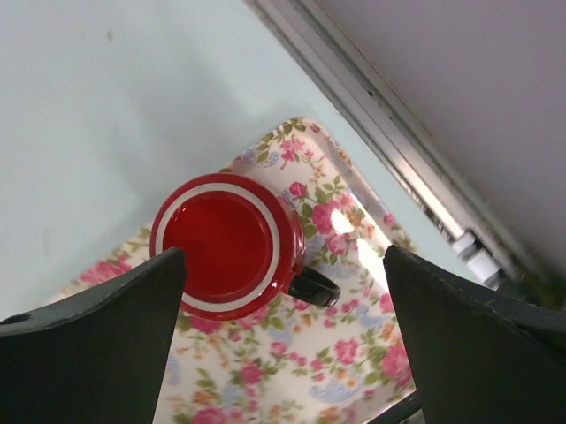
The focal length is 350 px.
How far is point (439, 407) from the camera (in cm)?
9.6
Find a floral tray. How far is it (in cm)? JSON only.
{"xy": [292, 362], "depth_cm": 26.4}
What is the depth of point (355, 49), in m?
0.297
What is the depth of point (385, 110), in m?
0.298
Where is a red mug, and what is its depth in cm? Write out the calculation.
Pixel: (239, 233)
Opposite edges: (193, 179), (264, 305)
Apparent span = √((264 - 193)² + (305 - 179)²) = 145 px
Actual span ≈ 7.8 cm
Distance from the camera = focal length × actual span / apparent span = 350 × 7.8 / 145 = 18.8 cm
